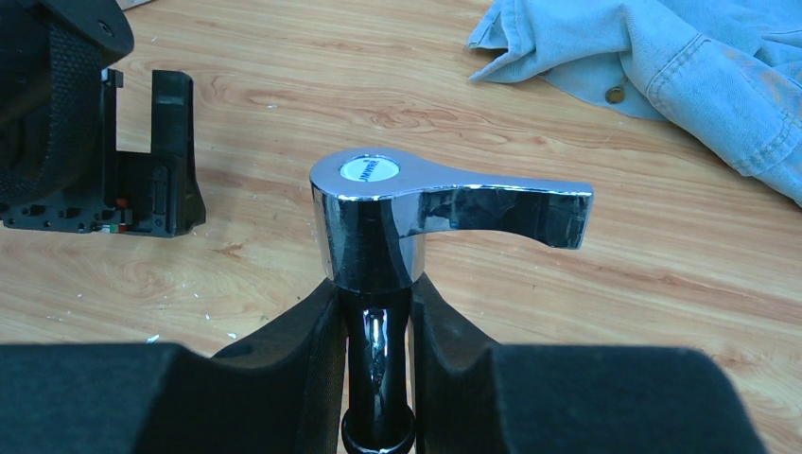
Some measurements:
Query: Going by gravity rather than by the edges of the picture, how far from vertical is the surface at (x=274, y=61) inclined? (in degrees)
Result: 90
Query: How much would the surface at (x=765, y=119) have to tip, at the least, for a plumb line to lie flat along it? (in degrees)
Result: 73
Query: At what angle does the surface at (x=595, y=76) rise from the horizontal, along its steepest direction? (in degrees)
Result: 78
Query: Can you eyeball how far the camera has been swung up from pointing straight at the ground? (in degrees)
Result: 22
